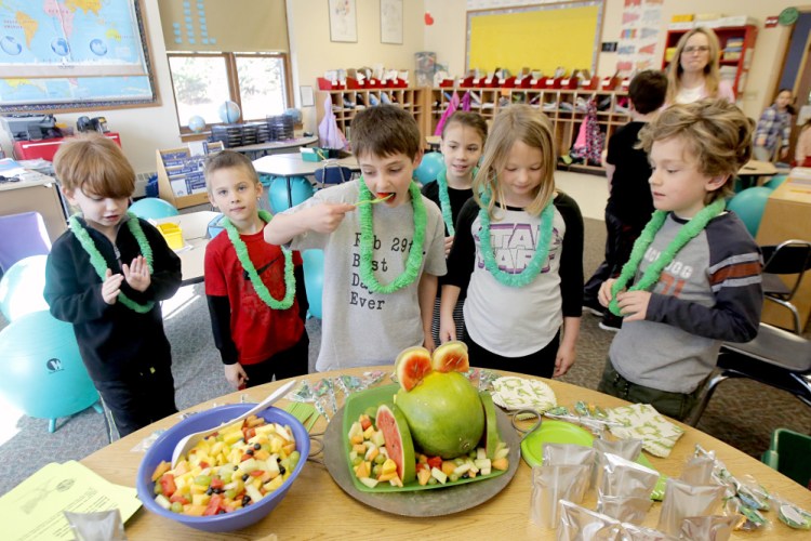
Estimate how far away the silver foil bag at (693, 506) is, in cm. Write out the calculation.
Opposite edges: (661, 504), (721, 504)
Actual size across the line of sight ≈ 10.7 cm
Size in pixels = 721 − 661 = 60 px
Focal length ≈ 460 px
Distance from the camera = focal length × actual size / size in pixels = 460 × 10.7 / 60 = 82.0 cm
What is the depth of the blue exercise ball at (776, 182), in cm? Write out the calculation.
Opposite edges: (763, 186), (787, 176)
Actual size across the line of sight ≈ 26.2 cm
Size in pixels = √((787 − 763)² + (186 − 176)²) = 26 px
Distance from the camera = focal length × actual size / size in pixels = 460 × 26.2 / 26 = 463.5 cm
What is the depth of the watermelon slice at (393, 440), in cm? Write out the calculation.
Opposite edges: (383, 404), (413, 481)
Actual size across the line of sight ≈ 16.6 cm
Size in pixels = √((413 − 383)² + (481 − 404)²) = 83 px
Distance from the camera = focal length × actual size / size in pixels = 460 × 16.6 / 83 = 92.0 cm
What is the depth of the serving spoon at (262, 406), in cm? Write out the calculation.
Opposite edges: (171, 459), (296, 380)
Actual size across the line of sight ≈ 32.0 cm
Size in pixels = √((296 − 171)² + (459 − 380)²) = 148 px
Distance from the camera = focal length × actual size / size in pixels = 460 × 32.0 / 148 = 99.5 cm
